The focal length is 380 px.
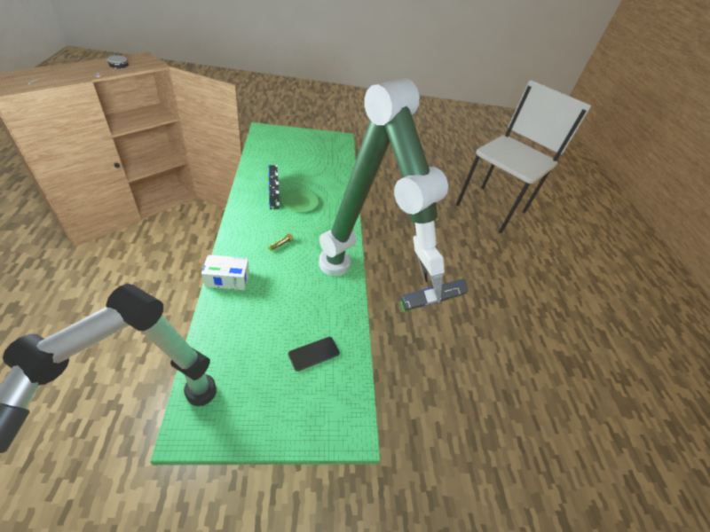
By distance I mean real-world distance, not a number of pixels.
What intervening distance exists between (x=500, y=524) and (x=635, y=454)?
0.784 meters

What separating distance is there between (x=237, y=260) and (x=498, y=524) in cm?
140.9

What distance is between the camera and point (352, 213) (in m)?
1.102

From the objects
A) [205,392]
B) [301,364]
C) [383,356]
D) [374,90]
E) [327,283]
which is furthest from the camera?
[383,356]

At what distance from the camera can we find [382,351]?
1.919 metres

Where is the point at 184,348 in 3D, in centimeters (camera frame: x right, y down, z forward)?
(-34.9, 16.9, 77.1)

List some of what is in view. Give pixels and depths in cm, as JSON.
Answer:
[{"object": "plate", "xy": [299, 200], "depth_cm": 156.0}, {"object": "box", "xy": [225, 272], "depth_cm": 117.1}, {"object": "phone", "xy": [313, 353], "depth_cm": 108.9}]

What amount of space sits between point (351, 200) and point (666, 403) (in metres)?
2.044

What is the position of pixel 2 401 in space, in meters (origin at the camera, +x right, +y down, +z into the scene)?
(-0.506, 0.194, 0.542)

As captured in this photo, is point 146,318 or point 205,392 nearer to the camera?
point 146,318

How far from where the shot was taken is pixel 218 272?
3.828 ft

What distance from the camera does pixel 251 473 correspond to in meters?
1.467

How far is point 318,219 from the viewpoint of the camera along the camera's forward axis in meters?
1.503

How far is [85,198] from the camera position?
198.2cm

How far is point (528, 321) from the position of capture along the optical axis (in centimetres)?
219.1

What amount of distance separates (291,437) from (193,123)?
1850 millimetres

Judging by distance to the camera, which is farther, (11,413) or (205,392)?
(205,392)

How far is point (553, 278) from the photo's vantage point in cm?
246.8
